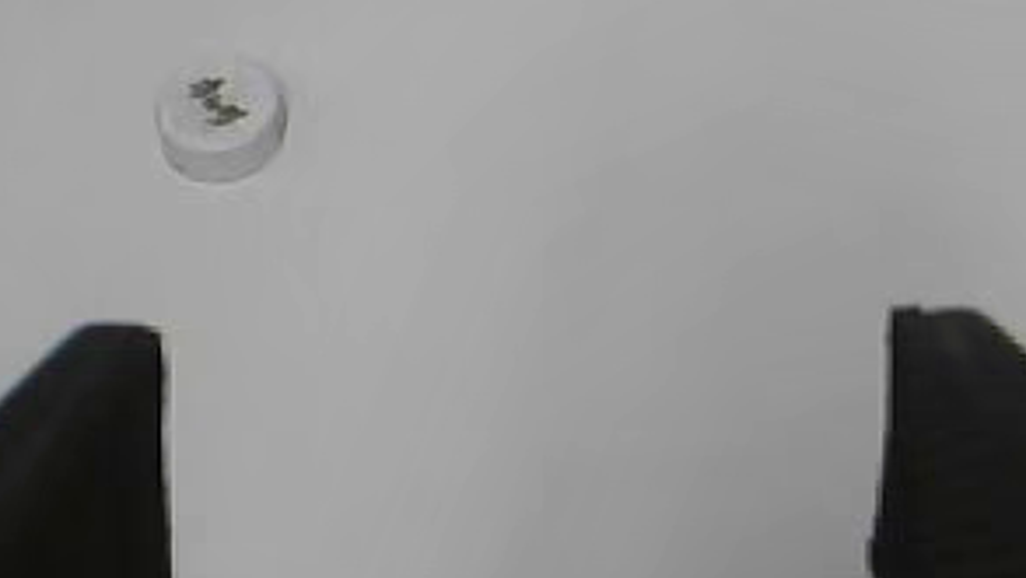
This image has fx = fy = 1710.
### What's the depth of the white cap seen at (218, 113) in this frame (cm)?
41.3 cm, roughly.

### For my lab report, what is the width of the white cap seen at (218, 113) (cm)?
Around 3.0 cm, I'd say.

